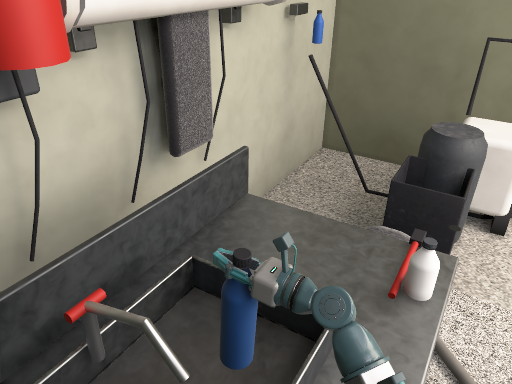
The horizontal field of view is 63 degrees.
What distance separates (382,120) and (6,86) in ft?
11.811

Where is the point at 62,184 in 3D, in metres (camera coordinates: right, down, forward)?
(-0.889, -0.034, 1.931)

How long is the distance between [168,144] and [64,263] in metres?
1.376

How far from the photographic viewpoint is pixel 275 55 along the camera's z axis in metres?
3.335

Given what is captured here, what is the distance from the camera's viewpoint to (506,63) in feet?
11.736

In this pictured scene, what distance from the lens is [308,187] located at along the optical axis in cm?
396.1

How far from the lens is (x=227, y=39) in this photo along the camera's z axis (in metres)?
2.733

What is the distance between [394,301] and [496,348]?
1.335 metres

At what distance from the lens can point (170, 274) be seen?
4.417ft

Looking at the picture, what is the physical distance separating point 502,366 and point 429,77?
2.647 m

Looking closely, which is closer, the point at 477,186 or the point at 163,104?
the point at 163,104

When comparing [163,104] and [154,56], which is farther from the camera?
[163,104]

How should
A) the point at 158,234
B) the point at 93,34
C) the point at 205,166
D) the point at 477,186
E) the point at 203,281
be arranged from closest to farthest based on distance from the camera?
the point at 203,281 → the point at 158,234 → the point at 93,34 → the point at 205,166 → the point at 477,186

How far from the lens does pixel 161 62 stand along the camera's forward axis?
6.806 ft

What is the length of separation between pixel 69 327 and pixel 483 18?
383.4 cm

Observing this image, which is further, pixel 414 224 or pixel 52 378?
pixel 414 224

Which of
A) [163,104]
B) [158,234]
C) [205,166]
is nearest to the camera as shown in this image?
[158,234]

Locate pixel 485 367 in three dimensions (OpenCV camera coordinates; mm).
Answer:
(1211, 926, 2218)

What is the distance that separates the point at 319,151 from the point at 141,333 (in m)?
3.698

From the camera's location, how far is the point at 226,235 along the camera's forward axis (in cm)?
176.5

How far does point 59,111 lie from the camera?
71.70 inches

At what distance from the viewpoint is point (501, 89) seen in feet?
12.053

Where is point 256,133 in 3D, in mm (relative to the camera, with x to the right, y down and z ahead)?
(4, -473, 3399)
